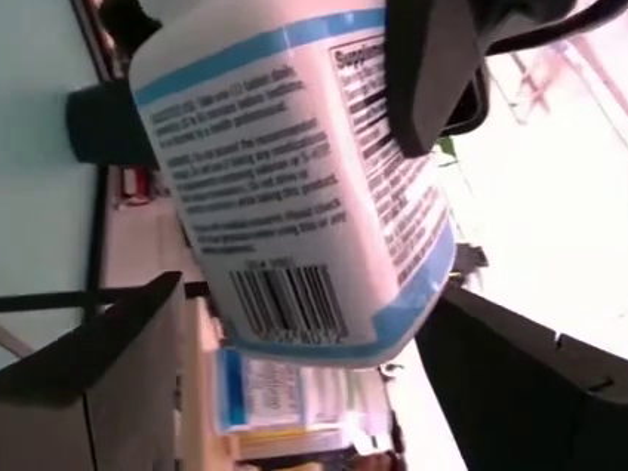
Robot, is the large white bottle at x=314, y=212 under 3 inches from your finger tips? True or false?
Answer: True
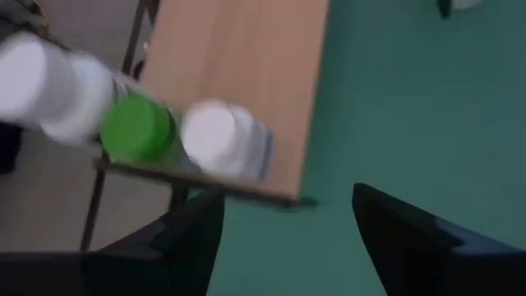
Robot, is the white cap at x=35, y=69 under 8.5 inches from your finger tips? True or false?
Answer: True
